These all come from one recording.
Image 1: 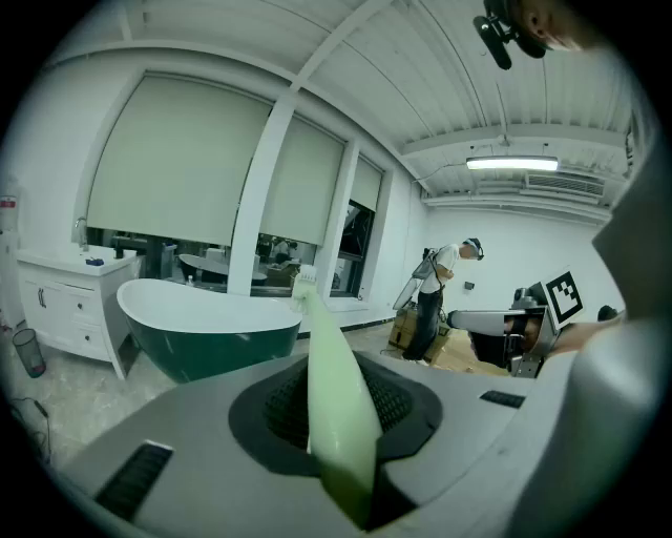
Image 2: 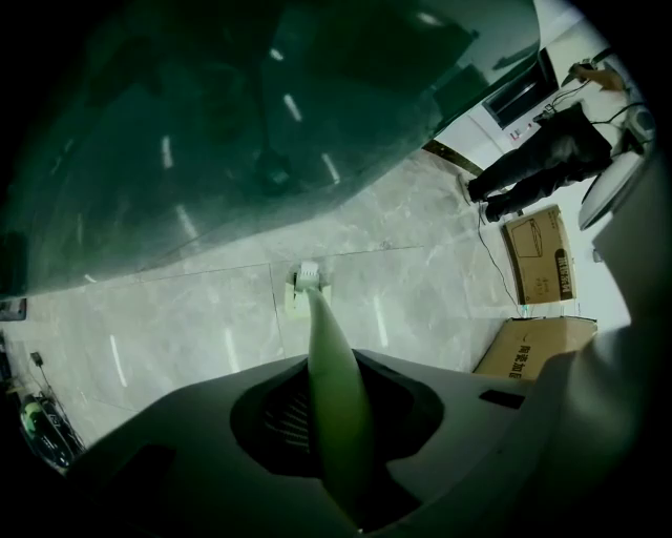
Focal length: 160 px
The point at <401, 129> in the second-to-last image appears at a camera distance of 1.63m.
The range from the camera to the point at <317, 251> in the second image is 0.44m.
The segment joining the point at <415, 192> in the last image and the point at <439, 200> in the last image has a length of 0.18m.
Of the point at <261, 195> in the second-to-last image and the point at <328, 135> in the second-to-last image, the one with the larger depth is the point at <328, 135> in the second-to-last image.
